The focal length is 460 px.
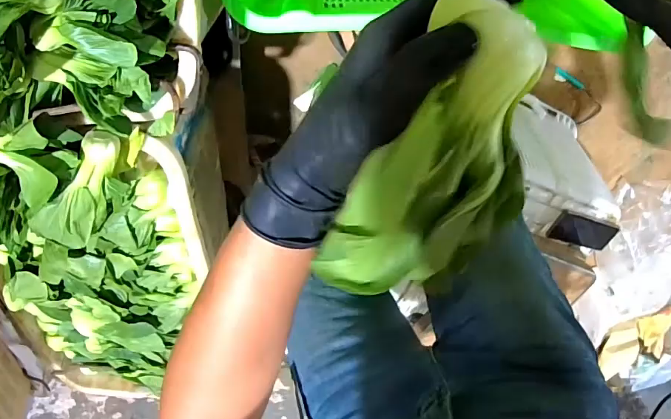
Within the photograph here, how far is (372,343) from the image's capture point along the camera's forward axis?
50.3cm

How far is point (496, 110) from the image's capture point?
186 millimetres

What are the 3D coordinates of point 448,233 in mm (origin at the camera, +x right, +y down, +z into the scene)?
(59, 13, 232)

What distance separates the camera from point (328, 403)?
491mm

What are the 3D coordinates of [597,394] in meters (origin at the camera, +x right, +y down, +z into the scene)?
(0.260, 0.191, 0.379)

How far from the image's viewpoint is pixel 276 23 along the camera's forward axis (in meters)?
0.568

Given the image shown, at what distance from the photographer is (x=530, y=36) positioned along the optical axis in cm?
17.4

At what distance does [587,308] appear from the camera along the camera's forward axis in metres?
1.395

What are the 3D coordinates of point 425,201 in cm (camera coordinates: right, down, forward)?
(4.3, -0.4, 21.6)

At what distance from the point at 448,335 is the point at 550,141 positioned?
1.952 feet

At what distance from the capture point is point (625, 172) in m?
1.173

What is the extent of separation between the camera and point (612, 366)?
136.9cm

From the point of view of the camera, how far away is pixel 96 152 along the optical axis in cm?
48.4
